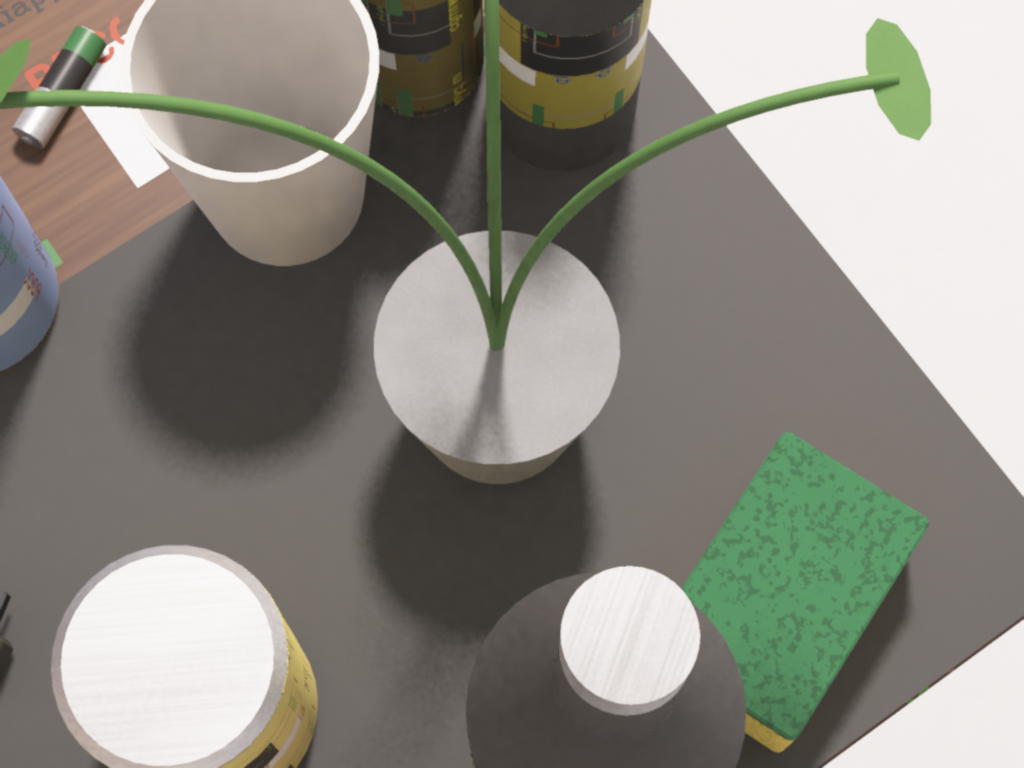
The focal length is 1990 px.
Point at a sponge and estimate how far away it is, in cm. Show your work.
Location: (800, 580)
Edge pixels: (709, 546), (858, 639)
Apparent size = √((858 − 709)² + (639 − 546)²) = 176 px
Actual size ≈ 6.1 cm
Depth = focal length × actual size / apparent size = 1990 × 6.1 / 176 = 69.0 cm
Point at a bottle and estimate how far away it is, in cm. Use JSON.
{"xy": [605, 680], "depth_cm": 42.7}
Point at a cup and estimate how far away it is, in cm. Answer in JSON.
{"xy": [272, 77], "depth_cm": 75.9}
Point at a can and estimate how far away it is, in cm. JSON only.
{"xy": [182, 666], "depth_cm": 62.0}
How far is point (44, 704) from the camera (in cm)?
72.6
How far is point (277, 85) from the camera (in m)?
0.76
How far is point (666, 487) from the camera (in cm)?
75.0
